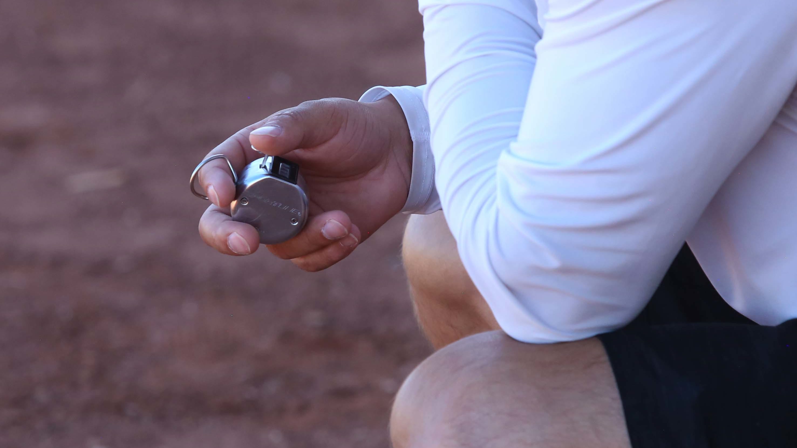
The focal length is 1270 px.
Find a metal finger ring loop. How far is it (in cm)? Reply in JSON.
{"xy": [202, 165], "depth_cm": 71.2}
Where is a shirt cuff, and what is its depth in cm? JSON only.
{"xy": [420, 146], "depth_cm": 79.9}
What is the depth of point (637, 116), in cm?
56.5
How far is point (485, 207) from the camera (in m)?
0.628
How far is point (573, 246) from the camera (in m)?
0.594
